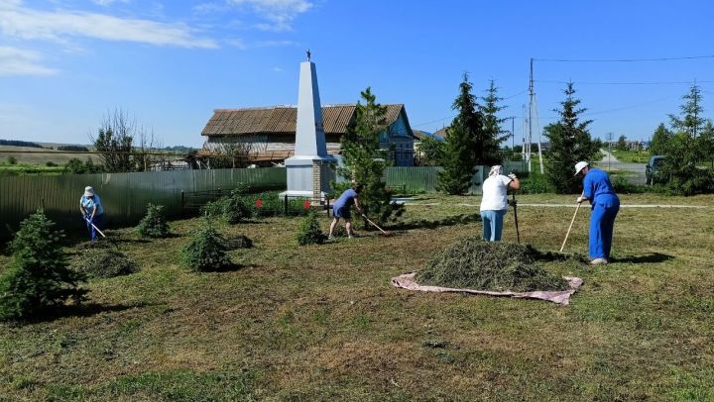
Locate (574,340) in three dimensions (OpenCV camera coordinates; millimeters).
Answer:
(1970, 1261, 5406)

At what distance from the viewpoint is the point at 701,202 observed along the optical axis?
65.6 feet

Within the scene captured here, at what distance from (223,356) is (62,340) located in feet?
5.70

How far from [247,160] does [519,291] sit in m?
27.3

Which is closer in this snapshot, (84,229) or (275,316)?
(275,316)

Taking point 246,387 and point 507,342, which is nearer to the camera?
point 246,387

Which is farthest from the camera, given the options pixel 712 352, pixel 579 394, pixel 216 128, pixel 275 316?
pixel 216 128

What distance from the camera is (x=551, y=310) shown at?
6.41 meters

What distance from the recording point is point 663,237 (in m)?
12.0

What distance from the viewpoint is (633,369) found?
466 centimetres

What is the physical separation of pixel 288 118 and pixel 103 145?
1493 cm

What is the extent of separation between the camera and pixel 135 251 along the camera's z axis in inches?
467

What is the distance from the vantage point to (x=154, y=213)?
46.3ft

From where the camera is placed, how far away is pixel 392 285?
7.75 m

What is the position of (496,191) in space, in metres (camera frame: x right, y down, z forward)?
(2.23, -0.15, 9.55)

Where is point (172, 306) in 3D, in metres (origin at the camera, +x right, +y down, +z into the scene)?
(-2.17, 1.24, 7.00)

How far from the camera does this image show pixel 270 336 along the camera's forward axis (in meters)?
5.68

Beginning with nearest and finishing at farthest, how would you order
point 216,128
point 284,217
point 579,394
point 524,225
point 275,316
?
point 579,394 → point 275,316 → point 524,225 → point 284,217 → point 216,128

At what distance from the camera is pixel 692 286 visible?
7.41m

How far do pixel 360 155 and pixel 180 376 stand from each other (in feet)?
31.9

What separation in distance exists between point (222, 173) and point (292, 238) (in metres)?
10.5

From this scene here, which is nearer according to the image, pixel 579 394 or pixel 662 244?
pixel 579 394

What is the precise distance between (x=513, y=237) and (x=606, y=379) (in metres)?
8.30
